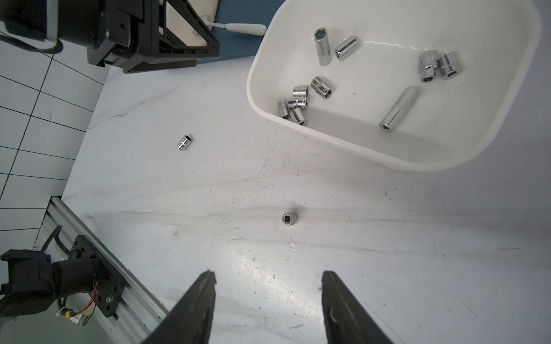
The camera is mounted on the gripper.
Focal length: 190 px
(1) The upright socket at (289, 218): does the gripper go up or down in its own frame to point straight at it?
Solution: The gripper should go down.
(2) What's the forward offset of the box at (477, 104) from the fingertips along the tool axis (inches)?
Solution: Estimated 5.9 inches.
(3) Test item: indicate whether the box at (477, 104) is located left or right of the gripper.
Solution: Right.
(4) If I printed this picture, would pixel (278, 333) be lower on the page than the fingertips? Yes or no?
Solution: Yes.
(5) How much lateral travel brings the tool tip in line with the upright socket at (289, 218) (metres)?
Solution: Close to 0.025 metres right.
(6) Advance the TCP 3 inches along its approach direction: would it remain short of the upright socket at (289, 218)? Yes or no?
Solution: yes
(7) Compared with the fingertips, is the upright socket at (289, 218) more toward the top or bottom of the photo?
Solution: The upright socket at (289, 218) is closer to the top edge than the fingertips.
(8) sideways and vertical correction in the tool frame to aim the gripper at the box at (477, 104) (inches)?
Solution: The gripper should go 8.6 inches right and 2.2 inches up.
